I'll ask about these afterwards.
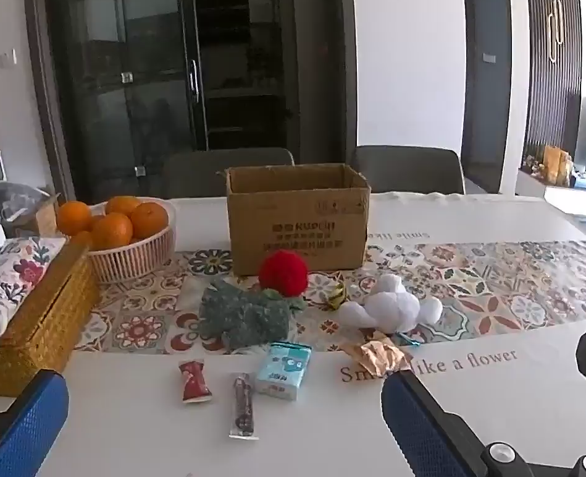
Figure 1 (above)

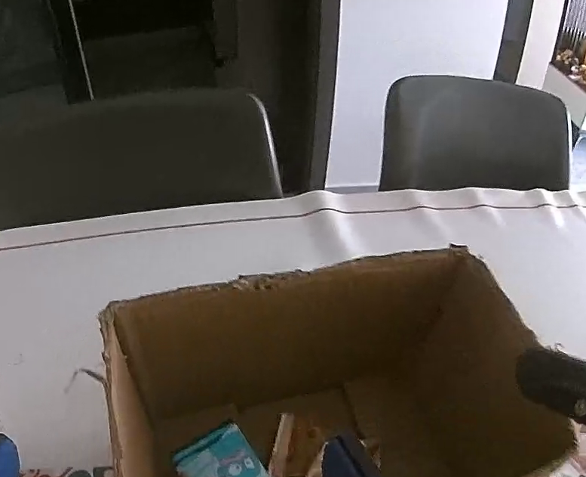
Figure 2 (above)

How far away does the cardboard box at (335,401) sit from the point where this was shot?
It's about 35.6 cm away.

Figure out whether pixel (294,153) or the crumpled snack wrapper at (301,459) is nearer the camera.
The crumpled snack wrapper at (301,459) is closer.

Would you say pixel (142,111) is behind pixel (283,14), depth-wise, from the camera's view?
no

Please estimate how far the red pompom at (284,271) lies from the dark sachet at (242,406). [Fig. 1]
About 21.9 cm, straight-line.

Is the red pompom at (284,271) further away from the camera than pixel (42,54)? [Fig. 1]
no

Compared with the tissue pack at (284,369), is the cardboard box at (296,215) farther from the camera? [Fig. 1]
yes

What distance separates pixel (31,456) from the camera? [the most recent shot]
I'd say 29.4 cm.

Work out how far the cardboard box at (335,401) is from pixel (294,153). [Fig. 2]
The distance is about 143.7 cm.

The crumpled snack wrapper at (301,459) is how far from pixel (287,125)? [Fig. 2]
roughly 150.3 cm

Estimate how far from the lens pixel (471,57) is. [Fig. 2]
Somewhere near 139.7 cm.

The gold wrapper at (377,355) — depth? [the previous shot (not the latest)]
Depth: 44.6 cm.

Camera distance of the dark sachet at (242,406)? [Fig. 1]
The dark sachet at (242,406) sits about 38.5 cm away.

